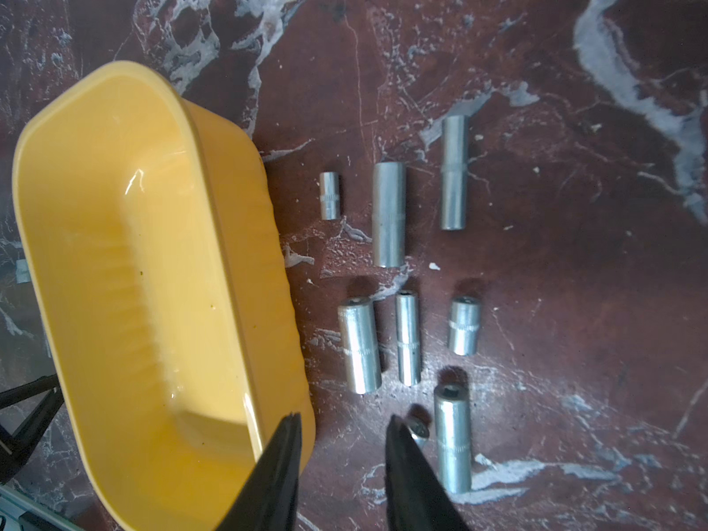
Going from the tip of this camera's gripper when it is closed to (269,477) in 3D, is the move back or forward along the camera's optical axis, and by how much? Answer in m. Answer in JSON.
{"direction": "back", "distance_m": 0.028}

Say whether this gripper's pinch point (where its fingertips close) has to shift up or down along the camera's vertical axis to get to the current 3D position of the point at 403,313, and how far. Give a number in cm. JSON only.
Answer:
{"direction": "up", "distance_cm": 2.6}

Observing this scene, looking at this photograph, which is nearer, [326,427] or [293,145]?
[293,145]

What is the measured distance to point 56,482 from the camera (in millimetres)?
373

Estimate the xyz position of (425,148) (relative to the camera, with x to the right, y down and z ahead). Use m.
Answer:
(0.036, -0.055, 0.150)

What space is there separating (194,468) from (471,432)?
20.0 cm

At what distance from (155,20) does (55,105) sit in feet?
0.316

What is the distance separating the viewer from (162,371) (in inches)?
9.45

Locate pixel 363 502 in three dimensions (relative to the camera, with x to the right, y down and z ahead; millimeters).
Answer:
(6, 146, 200)

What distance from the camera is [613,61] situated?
4.77 inches

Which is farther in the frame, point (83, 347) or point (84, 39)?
point (84, 39)

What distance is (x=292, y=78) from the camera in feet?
0.555

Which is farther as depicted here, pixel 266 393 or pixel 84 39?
pixel 84 39

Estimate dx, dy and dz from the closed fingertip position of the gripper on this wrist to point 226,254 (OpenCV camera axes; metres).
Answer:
(-0.053, -0.054, 0.034)

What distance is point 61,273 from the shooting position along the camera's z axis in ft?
0.644

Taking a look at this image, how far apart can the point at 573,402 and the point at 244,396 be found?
6.04 inches

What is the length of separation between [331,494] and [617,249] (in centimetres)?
21.4

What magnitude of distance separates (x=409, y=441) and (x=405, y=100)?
14.0 cm

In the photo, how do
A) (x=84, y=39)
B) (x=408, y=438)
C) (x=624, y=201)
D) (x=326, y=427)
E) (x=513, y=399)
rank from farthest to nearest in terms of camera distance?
1. (x=84, y=39)
2. (x=326, y=427)
3. (x=513, y=399)
4. (x=624, y=201)
5. (x=408, y=438)

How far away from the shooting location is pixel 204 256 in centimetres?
21.1

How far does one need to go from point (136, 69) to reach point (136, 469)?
242 mm

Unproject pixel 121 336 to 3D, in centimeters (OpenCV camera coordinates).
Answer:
(-18.2, 5.2, 22.4)

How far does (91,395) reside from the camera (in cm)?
20.3

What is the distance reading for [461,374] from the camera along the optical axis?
0.163m

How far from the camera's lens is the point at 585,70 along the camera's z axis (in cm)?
12.5

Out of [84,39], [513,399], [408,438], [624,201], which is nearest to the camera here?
[408,438]

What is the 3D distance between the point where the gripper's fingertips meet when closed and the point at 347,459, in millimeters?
125
